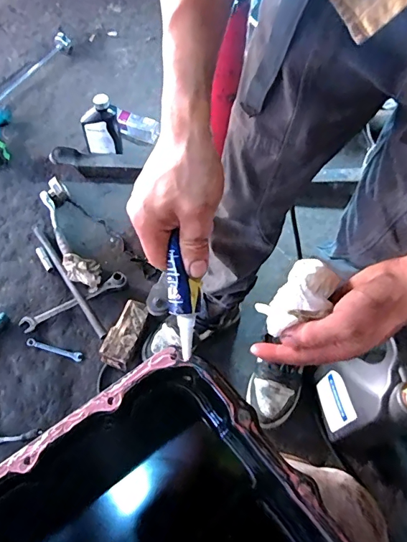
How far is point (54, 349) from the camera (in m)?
0.992
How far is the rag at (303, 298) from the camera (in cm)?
39.6
